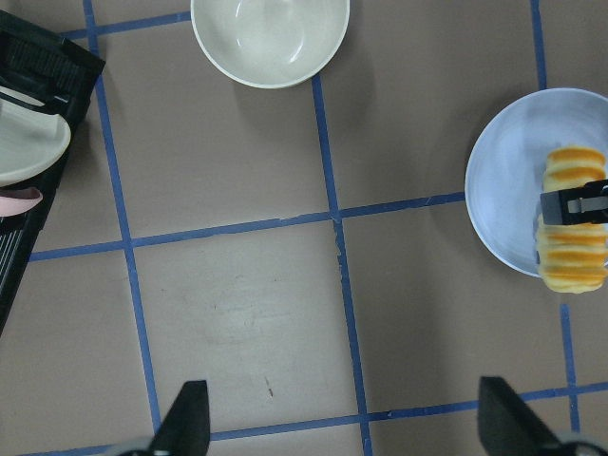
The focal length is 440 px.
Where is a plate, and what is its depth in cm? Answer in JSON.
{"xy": [545, 121], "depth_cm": 47.8}
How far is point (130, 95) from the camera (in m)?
0.490
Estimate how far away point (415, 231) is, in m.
0.493
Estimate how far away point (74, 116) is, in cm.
47.8
